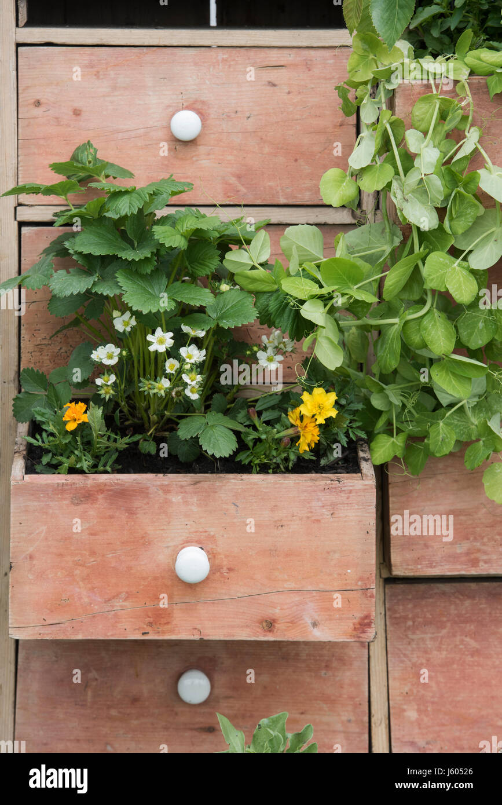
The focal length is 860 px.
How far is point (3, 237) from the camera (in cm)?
100.1
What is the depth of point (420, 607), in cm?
104.7
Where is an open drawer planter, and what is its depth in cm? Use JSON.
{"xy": [242, 542], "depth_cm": 87.3}
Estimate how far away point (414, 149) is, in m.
0.83
